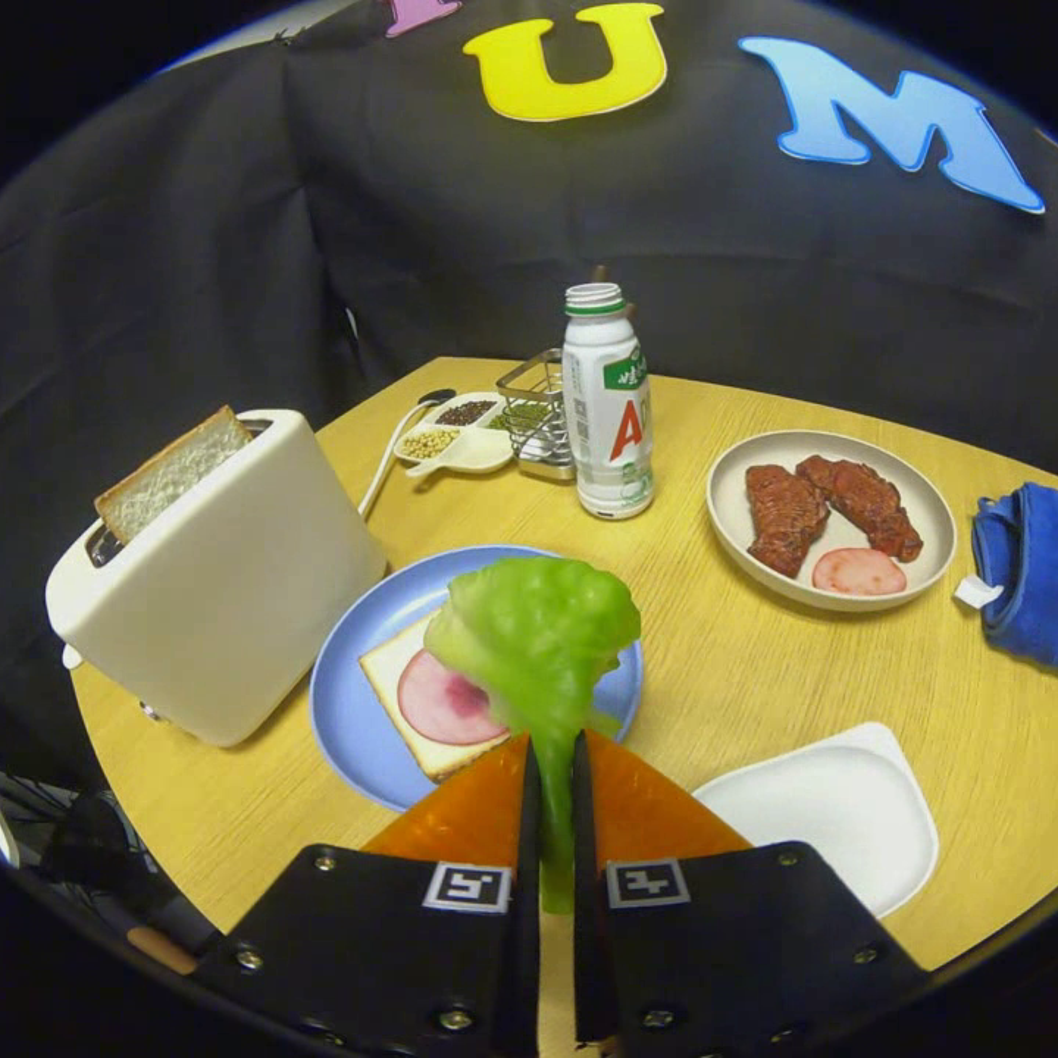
Is the white bottle's width under 4 cm?
Options: No | Yes
No

Which one is closer to the lens, the cream toaster or the white bottle, in this image?
Options: the white bottle | the cream toaster
the cream toaster

Measure how far the white tray near (832,808) and the cream toaster near (224,579) are from each other.
Options: 74.9 cm | 36.0 cm
36.0 cm

Distance of the white bottle near (609,398) relative to the blue plate near (371,632)?
Options: 24.5 cm | 13.9 cm
24.5 cm

What's nearer the camera in this picture, the leafy greens or the blue plate?
Options: the blue plate | the leafy greens
the leafy greens

Range to the white tray?
Options: 24.5 cm | 16.6 cm | 11.2 cm
16.6 cm

